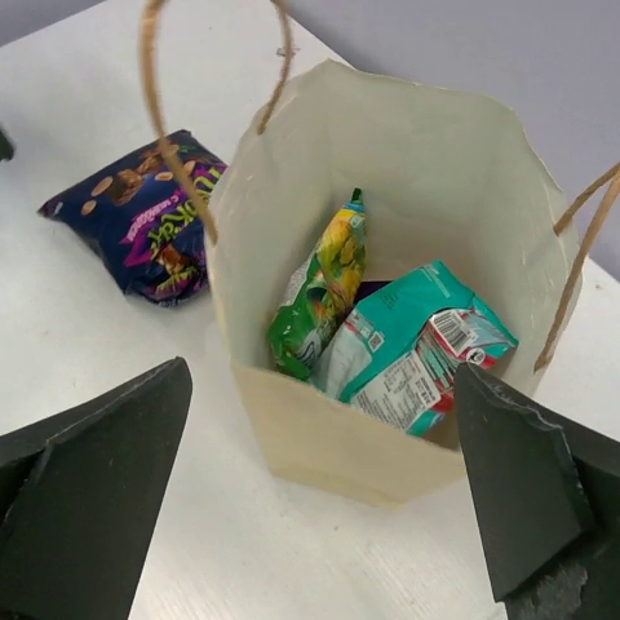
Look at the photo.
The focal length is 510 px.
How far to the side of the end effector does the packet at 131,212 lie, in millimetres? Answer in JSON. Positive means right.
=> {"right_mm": -202}
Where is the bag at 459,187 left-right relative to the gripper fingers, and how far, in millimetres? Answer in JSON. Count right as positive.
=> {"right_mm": 85}
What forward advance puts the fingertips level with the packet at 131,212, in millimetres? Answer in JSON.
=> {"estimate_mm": 307}
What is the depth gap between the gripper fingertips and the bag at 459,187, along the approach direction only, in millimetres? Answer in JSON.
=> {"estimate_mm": 209}
